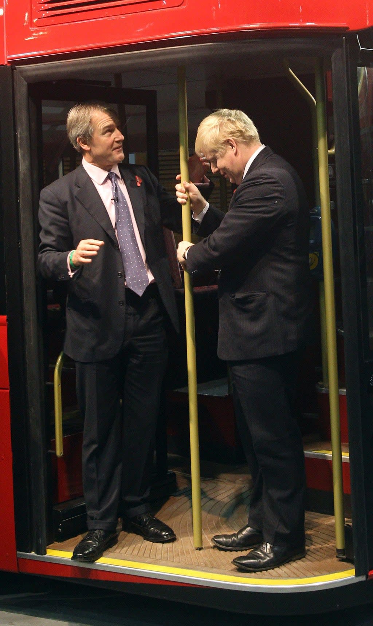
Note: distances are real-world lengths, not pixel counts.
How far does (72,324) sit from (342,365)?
126 cm

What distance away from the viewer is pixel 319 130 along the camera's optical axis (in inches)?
111

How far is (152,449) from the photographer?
11.1ft

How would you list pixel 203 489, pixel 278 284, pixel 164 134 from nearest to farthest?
1. pixel 278 284
2. pixel 203 489
3. pixel 164 134

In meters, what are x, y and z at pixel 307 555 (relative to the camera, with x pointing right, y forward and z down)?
(0.45, 3.05, 0.90)

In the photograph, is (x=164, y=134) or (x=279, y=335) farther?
(x=164, y=134)

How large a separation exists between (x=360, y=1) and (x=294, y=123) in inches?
64.7

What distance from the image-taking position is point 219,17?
8.95 feet

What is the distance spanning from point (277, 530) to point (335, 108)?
1.51m

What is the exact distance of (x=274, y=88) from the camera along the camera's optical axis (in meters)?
4.40

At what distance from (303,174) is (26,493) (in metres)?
2.19

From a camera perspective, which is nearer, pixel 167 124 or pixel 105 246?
pixel 105 246

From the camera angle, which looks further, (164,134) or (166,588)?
(164,134)

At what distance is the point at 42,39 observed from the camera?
2996 mm

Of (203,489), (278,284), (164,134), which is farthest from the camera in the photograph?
(164,134)

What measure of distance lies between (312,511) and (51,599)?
1.16m

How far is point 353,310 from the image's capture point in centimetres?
278

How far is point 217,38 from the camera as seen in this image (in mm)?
2738

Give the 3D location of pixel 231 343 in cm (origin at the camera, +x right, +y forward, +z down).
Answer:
(16, 298, 11)

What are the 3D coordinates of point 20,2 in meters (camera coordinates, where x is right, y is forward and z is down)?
(-0.61, 3.04, -1.15)

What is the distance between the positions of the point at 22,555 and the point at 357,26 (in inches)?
90.7

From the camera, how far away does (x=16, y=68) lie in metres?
3.03

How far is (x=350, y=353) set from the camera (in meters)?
2.79
